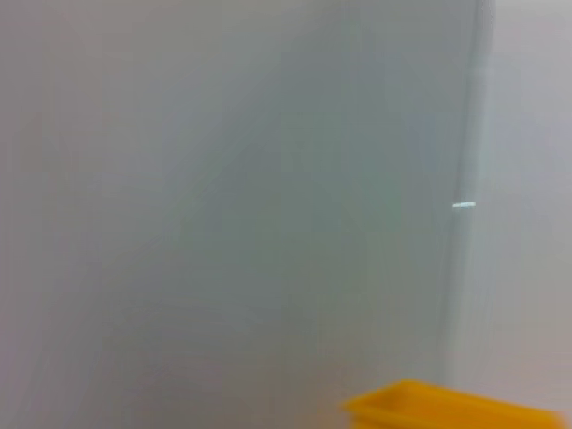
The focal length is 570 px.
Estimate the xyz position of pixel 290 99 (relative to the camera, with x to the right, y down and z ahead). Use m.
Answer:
(0.004, -0.116, 0.575)

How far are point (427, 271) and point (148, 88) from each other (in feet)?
1.677

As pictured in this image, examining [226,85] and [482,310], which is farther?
[482,310]

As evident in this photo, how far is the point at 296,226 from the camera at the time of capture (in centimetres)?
59.5

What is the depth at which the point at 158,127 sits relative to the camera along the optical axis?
459 mm

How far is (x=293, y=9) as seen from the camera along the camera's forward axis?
569 millimetres

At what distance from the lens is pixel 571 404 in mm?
825

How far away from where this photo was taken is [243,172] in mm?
533

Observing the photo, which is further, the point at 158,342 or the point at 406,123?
the point at 406,123

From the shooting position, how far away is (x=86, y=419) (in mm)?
428

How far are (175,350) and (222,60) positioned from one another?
256mm

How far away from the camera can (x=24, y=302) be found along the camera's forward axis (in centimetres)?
38.9

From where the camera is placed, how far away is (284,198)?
0.577 meters

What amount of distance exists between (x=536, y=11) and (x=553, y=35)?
0.147ft

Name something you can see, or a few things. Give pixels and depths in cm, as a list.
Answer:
- yellow bin (450, 414): 66.8 cm

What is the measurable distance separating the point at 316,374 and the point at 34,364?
1.076 feet

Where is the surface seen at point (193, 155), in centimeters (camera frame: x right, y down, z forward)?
(-8.0, -5.1, 48.7)

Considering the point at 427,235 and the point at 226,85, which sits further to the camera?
the point at 427,235
